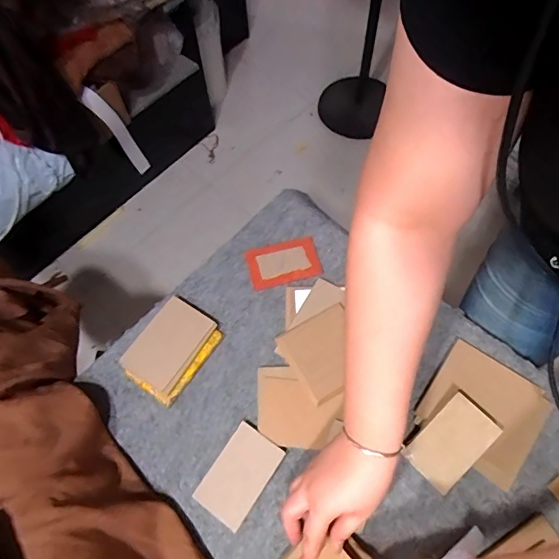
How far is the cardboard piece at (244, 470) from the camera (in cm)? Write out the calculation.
Edge pixels: (265, 437), (212, 515)
Real span ~ 12.0 cm
Apparent span = sqrt((265 - 212)**2 + (515 - 437)**2) = 94 px
Focal length ~ 440 px
Depth = focal length * real span / apparent span = 440 * 12.0 / 94 = 56.2 cm
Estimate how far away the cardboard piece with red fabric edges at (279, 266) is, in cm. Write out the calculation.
Edge pixels: (248, 270), (318, 253)
Real span ~ 11.4 cm
Apparent span = sqrt((318 - 248)**2 + (270 - 253)**2) = 72 px
Depth = focal length * real span / apparent span = 440 * 11.4 / 72 = 69.7 cm
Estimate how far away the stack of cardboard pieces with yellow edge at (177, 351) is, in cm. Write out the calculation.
Edge pixels: (200, 310), (140, 387)
Real span ~ 13.9 cm
Apparent span = sqrt((200 - 140)**2 + (387 - 310)**2) = 98 px
Depth = focal length * real span / apparent span = 440 * 13.9 / 98 = 62.4 cm
